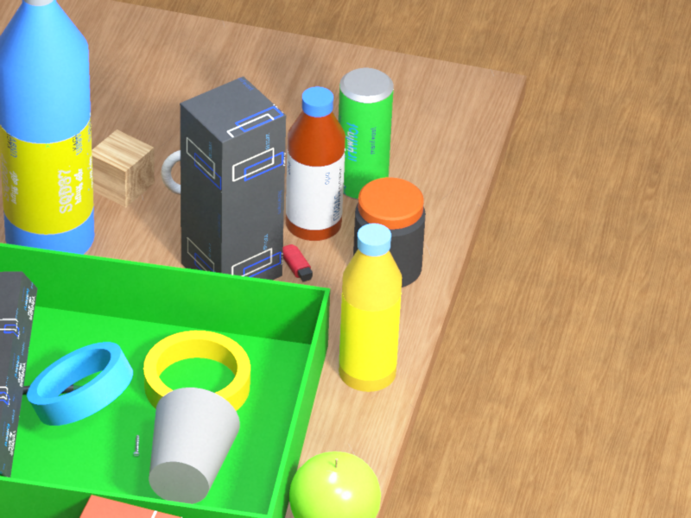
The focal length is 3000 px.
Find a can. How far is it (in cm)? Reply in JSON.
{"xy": [365, 127], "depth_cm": 294.9}
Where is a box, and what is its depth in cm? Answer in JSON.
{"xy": [232, 182], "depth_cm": 280.2}
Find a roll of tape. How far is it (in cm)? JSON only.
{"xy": [198, 349], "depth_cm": 283.0}
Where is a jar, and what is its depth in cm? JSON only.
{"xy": [399, 217], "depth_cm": 285.6}
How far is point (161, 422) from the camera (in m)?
2.686
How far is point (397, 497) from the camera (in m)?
3.561
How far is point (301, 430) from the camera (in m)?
2.724
